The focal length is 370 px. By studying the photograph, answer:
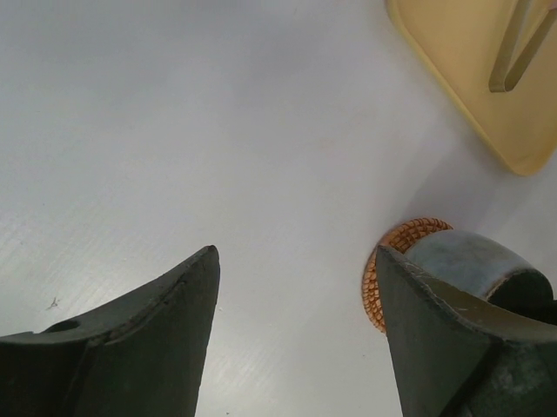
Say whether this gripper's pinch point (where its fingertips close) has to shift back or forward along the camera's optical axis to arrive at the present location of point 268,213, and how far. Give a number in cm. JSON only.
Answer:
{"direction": "forward", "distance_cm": 10.7}

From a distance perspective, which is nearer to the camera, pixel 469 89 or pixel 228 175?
pixel 228 175

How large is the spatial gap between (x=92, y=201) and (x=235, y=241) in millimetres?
88

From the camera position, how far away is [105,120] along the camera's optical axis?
213mm

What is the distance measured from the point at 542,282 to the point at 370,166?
137 mm

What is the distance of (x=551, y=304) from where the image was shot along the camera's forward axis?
0.226 m

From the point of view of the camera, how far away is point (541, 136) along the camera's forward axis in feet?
1.069

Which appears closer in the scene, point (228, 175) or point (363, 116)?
point (228, 175)

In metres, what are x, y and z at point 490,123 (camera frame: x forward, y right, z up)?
(0.304, 0.179, 0.072)

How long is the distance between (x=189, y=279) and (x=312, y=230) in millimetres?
169

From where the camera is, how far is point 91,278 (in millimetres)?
227

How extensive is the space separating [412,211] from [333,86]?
0.120 metres

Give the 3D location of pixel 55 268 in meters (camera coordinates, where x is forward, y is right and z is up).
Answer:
(0.220, -0.127, -0.035)

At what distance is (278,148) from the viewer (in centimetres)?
24.9

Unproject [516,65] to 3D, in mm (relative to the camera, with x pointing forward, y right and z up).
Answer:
(291, 194, 117)

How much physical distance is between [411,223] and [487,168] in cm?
9.1

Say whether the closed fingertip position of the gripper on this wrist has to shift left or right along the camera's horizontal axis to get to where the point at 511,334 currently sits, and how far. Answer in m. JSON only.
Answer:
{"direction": "right", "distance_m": 0.032}

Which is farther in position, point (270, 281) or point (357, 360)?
point (357, 360)

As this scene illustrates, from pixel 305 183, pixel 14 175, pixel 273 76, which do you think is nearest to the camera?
pixel 14 175

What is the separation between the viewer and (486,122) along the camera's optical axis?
0.303 meters

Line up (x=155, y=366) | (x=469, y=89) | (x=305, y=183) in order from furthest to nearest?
(x=469, y=89) > (x=305, y=183) > (x=155, y=366)

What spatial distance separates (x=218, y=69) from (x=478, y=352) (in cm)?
20.9

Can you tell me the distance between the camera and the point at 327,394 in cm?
30.7

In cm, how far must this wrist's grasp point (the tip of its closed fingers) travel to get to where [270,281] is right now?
12.4

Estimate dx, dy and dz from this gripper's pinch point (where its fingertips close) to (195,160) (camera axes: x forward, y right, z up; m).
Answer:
(0.084, -0.058, 0.048)

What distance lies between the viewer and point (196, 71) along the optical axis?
22.3 cm

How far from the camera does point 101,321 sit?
0.079m
